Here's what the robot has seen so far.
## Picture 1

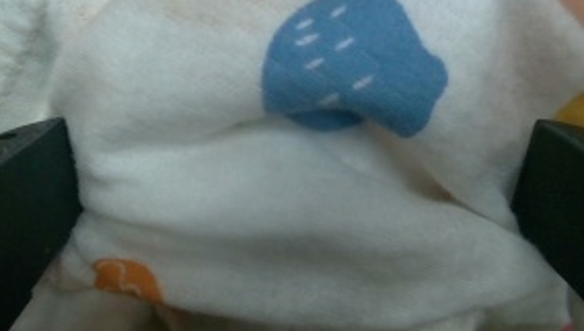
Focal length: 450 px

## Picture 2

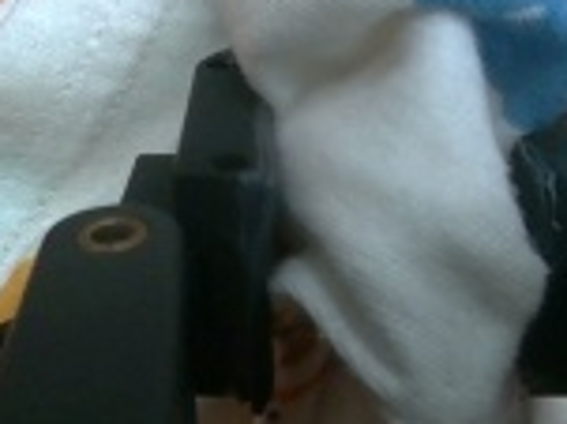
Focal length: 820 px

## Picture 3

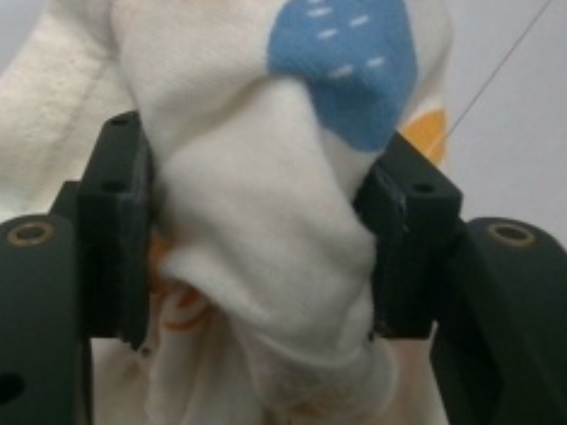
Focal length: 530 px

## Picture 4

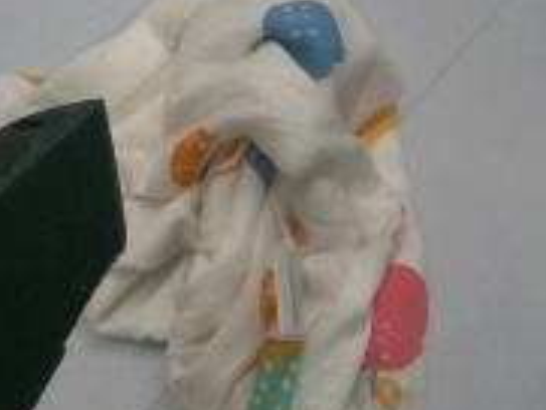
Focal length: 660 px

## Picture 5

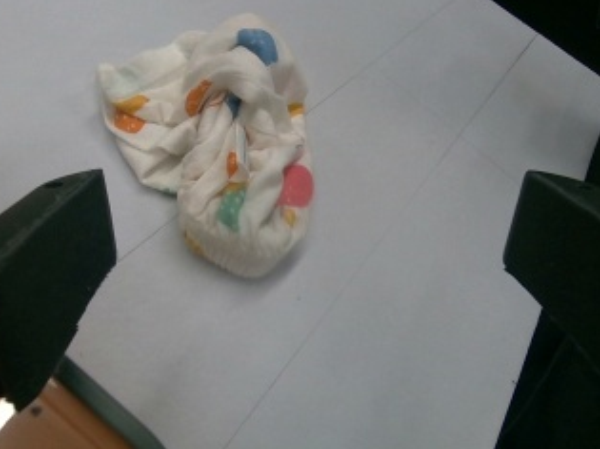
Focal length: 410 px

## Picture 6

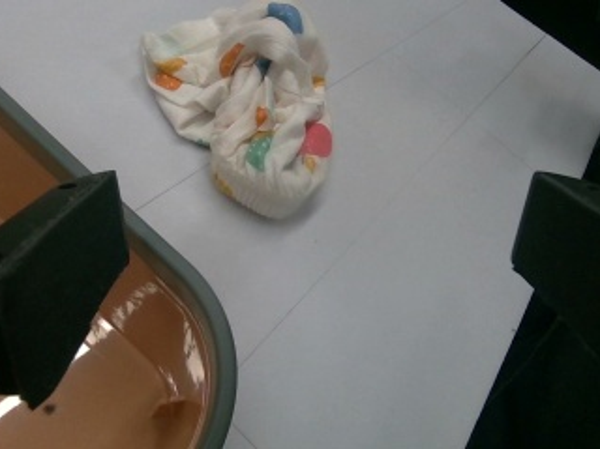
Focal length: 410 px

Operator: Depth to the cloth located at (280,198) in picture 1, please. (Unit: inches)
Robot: 2.5
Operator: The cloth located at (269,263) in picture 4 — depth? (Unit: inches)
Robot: 6.7
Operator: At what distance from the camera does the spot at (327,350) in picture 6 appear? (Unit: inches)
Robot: 8.0
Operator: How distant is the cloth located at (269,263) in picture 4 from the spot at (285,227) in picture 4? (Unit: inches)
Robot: 0.4
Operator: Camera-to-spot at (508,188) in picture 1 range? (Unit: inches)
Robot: 3.1
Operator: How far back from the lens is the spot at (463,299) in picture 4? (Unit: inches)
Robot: 8.3
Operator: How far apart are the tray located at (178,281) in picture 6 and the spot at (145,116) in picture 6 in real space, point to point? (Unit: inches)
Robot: 6.5
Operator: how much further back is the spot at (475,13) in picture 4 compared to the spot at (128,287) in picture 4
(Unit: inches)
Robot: 3.2
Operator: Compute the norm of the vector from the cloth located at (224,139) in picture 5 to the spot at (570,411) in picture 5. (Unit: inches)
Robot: 9.8
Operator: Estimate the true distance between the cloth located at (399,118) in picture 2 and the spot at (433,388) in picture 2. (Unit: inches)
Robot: 1.1
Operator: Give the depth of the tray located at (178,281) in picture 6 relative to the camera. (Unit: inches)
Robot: 4.2
